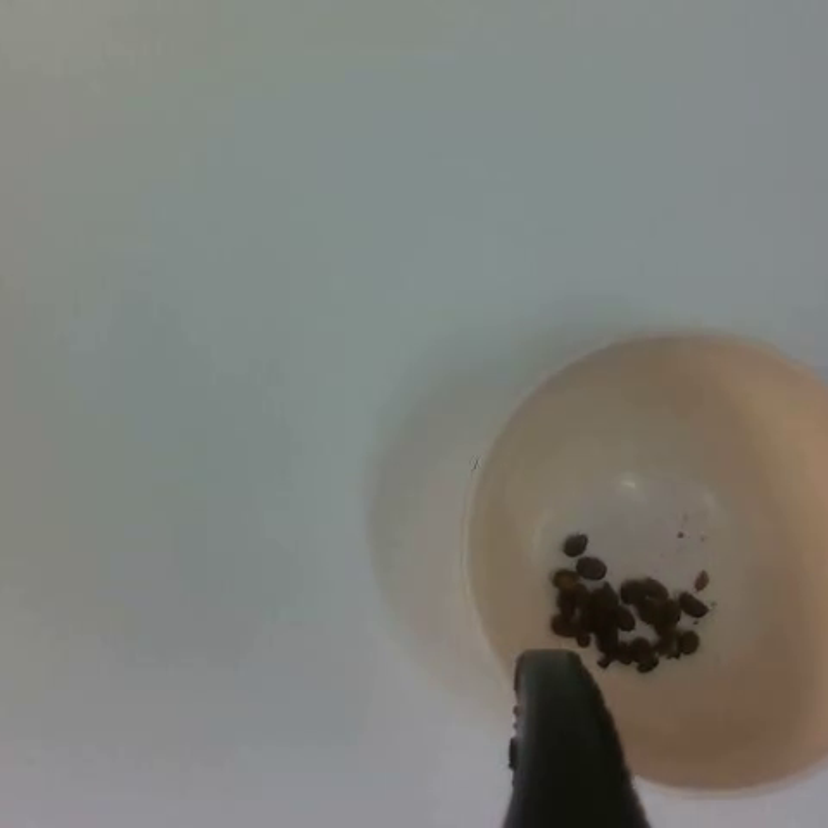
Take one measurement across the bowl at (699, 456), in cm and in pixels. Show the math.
Actual span ≈ 14.3 cm
Edge pixels: (681, 337), (681, 785)
Span in pixels = 785 − 337 = 448 px
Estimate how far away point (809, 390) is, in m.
0.346
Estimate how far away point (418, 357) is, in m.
0.417
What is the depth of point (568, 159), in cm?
44.1
